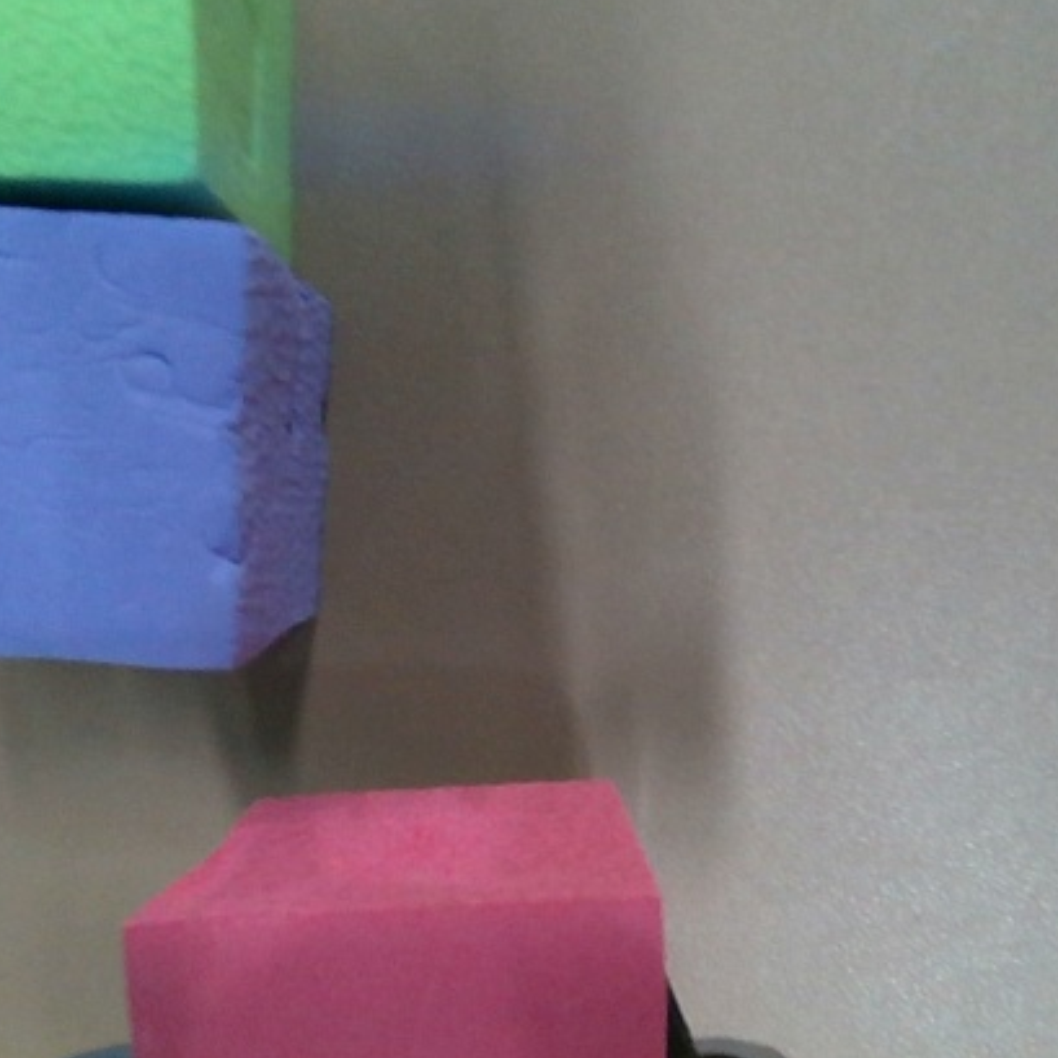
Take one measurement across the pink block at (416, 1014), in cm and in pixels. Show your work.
Physical span ≈ 6.4 cm
Edges: (133, 1030), (665, 1001)
Span in pixels = √((665 − 133)² + (1030 − 1001)²) = 533 px
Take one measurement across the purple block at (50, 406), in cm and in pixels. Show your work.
Physical span ≈ 5.8 cm
Edges: (37, 655), (61, 213)
Span in pixels = √((61 − 37)² + (655 − 213)²) = 443 px
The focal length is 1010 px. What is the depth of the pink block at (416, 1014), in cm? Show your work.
Distance = focal length × physical span ÷ span in pixels = 1010 × 6.4 ÷ 533 = 12.1 cm
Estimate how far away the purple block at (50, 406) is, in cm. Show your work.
Distance = focal length × physical span ÷ span in pixels = 1010 × 5.8 ÷ 443 = 13.2 cm
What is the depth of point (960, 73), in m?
0.164
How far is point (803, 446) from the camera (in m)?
0.175
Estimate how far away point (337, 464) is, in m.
0.188
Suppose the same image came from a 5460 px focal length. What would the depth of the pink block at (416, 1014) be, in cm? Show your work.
Distance = focal length × physical span ÷ span in pixels = 5460 × 6.4 ÷ 533 = 65.6 cm
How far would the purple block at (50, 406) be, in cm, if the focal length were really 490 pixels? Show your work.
Distance = focal length × physical span ÷ span in pixels = 490 × 5.8 ÷ 443 = 6.4 cm
